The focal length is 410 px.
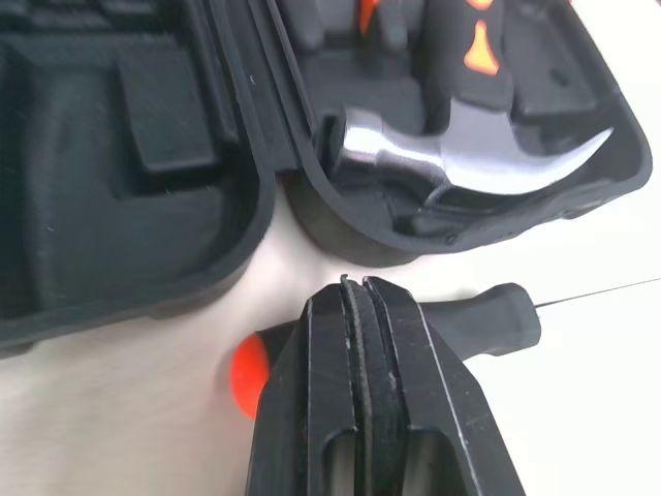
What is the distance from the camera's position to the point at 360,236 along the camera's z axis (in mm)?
115

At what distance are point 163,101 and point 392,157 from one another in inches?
2.86

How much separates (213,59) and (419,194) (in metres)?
0.080

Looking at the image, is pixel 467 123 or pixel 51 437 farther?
pixel 467 123

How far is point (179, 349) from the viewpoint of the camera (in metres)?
0.113

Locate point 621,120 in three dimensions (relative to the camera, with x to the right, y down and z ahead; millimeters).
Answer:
(119, -52, 161)

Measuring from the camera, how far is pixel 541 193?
0.146 metres

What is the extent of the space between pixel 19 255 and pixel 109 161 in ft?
0.111

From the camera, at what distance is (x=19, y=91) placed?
108mm

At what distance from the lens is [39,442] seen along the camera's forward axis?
97 millimetres

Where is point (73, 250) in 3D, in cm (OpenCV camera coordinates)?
(-6.6, 0.0, 10.3)

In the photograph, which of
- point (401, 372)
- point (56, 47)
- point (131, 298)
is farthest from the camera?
point (56, 47)

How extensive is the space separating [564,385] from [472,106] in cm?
10.6

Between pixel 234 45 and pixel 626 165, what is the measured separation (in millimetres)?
151

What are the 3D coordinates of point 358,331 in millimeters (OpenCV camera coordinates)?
(5, 14, 69)

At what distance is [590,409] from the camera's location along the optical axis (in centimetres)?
14.1

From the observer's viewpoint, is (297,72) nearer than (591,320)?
Yes

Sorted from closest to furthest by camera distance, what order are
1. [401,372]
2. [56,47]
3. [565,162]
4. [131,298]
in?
[401,372], [131,298], [56,47], [565,162]

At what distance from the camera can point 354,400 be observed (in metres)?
0.059

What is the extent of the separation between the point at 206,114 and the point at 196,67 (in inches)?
0.70

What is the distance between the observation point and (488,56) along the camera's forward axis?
0.507 feet

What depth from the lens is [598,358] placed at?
151 mm

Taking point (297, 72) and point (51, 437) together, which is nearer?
point (51, 437)
